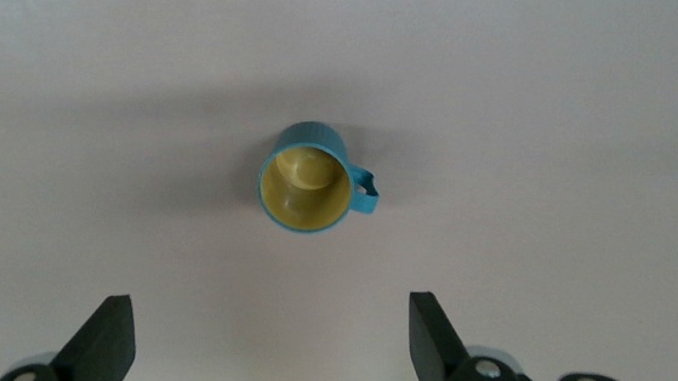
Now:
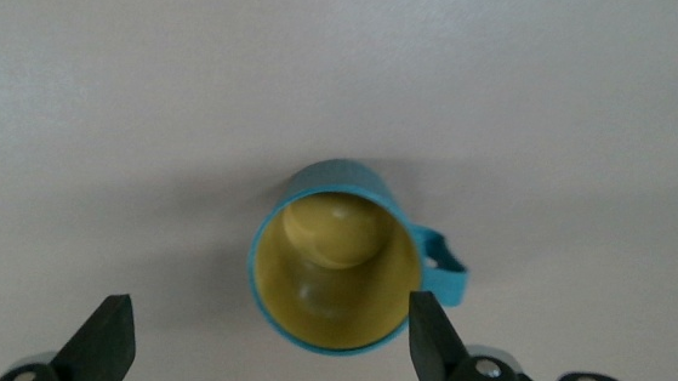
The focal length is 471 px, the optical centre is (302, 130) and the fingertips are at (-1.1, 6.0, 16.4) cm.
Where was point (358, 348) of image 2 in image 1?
[313, 231]
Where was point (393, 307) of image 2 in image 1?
[335, 212]
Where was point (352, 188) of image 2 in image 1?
[321, 147]
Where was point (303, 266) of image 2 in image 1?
[286, 186]
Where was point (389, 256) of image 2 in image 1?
[338, 184]
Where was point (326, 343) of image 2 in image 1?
[296, 226]
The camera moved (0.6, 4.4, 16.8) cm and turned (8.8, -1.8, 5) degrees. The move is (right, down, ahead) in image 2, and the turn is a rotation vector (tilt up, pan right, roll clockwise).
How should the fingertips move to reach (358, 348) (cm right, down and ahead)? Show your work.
Same point in image 1: (313, 231)
Lens distortion: small
Without the rotation = (313, 231) rotated by (-8.8, 1.8, -5) degrees = (341, 308)
Shift in y = 308 − 348 = -40 px
Pixels from centre = 308 − 130 = 178 px
Depth = (focal length × move down − pixels from centre × move ahead) / shift = (471 × 4.4 − 178 × 16.8) / (-40) = (2072.4 − 2990.4) / (-40) = -918 / (-40) = 22.9 cm
Right of the camera = (x − centre x) × depth / focal length = (358 − 302) × 22.9 / 471 = 2.7 cm
Down from the camera = (y − centre y) × depth / focal length = (348 − 130) × 22.9 / 471 = 10.6 cm
Offset = (right, down, depth) − fingertips = (2.7, 10.6, 22.9) − (-1.1, 6.0, 16.4) = (3.8, 4.6, 6.5) cm
Between the fingers? no
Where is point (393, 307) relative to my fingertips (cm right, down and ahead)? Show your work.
Same point in image 1: (335, 212)
Lens distortion: small
Without the rotation = (335, 212) rotated by (-8.8, 1.8, -5) degrees = (362, 285)
Shift in x = 362 − 393 = -31 px
Pixels from centre = 362 − 302 = 60 px
Depth = (focal length × move right − pixels from centre × move ahead) / shift = (471 × 0.6 − 60 × 16.8) / (-31) = (282.6 − 1008) / (-31) = -725.4 / (-31) = 23.4 cm
Right of the camera = (x − centre x) × depth / focal length = (393 − 302) × 23.4 / 471 = 4.5 cm
Down from the camera = (y − centre y) × depth / focal length = (307 − 130) × 23.4 / 471 = 8.8 cm
Offset = (right, down, depth) − fingertips = (4.5, 8.8, 23.4) − (-1.1, 6.0, 16.4) = (5.6, 2.8, 7.0) cm
Between the fingers? no
